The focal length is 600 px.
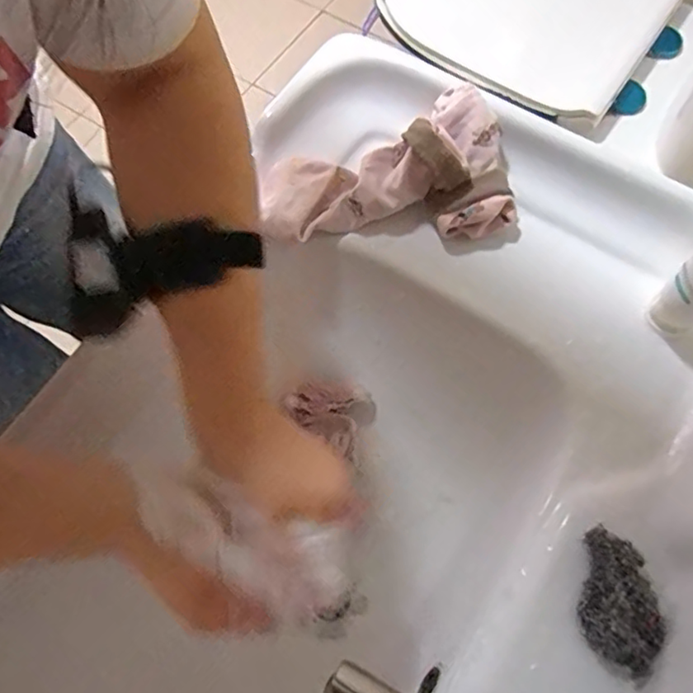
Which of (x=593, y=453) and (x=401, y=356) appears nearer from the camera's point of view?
(x=593, y=453)

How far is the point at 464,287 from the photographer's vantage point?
0.48 meters

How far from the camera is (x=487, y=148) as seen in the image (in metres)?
0.47

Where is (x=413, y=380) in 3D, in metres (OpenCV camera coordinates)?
(0.059, 0.029, 0.526)

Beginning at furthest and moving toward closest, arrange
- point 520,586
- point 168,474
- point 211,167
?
1. point 520,586
2. point 211,167
3. point 168,474

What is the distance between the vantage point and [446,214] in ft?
1.56

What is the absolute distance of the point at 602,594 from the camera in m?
0.37

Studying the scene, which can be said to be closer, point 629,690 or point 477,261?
point 629,690

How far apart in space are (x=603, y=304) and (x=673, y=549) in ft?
0.60

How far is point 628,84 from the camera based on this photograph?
0.93m

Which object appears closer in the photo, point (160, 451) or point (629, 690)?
point (160, 451)

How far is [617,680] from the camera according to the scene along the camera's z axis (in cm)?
37.6

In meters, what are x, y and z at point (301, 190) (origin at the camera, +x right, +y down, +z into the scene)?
(-0.036, -0.125, 0.476)

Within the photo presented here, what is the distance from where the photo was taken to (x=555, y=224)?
48.9cm

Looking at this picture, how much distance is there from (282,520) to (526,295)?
0.884 ft

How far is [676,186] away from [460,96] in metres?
0.18

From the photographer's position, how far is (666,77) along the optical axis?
3.075 feet

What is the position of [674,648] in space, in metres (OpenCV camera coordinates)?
(0.199, 0.183, 0.369)

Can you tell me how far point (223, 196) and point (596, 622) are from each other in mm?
346

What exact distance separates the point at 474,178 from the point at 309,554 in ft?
1.03

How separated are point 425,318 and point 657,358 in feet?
0.59

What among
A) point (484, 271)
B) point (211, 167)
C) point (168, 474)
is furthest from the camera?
point (484, 271)

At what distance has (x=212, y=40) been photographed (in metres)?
0.33
